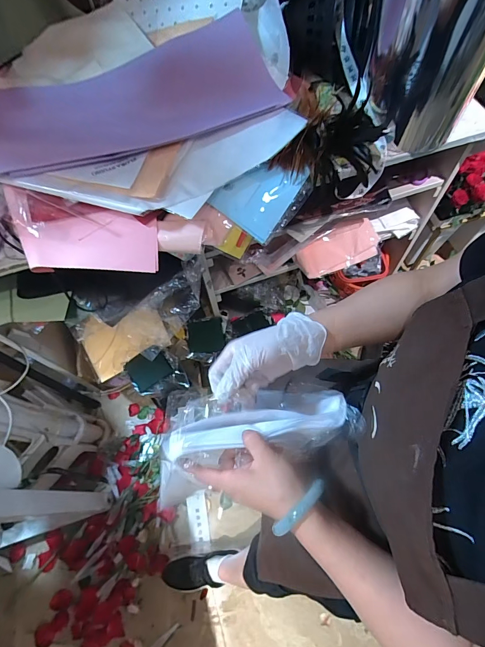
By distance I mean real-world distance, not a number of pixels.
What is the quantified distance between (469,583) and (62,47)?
4.009 ft

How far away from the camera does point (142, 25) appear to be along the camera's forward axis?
2.997 ft

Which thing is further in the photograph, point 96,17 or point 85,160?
point 96,17

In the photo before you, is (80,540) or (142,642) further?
(80,540)

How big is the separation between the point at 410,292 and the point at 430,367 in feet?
0.54

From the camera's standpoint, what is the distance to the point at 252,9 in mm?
867

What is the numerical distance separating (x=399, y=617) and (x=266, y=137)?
29.67 inches

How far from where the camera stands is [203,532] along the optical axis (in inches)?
42.80

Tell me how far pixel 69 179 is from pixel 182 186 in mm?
199

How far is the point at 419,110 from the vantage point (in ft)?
2.33

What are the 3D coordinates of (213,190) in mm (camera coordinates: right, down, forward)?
(-51, -250, 646)

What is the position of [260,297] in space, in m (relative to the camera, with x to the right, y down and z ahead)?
(0.073, -0.094, 1.254)

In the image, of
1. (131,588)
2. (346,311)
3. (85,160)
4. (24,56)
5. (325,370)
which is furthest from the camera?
(131,588)

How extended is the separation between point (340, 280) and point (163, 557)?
1150 mm

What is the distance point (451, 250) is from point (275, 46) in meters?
1.20

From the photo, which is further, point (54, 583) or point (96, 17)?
point (54, 583)

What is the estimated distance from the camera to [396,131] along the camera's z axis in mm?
747

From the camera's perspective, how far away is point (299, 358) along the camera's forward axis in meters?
0.40

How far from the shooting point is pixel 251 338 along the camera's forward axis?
0.40 metres

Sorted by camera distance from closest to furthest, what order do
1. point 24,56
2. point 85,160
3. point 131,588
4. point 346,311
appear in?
point 346,311 → point 85,160 → point 24,56 → point 131,588

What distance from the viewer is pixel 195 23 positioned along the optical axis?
2.779 feet

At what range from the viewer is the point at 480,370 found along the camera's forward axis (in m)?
0.24

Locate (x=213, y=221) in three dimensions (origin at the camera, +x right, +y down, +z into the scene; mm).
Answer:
(-53, -202, 681)
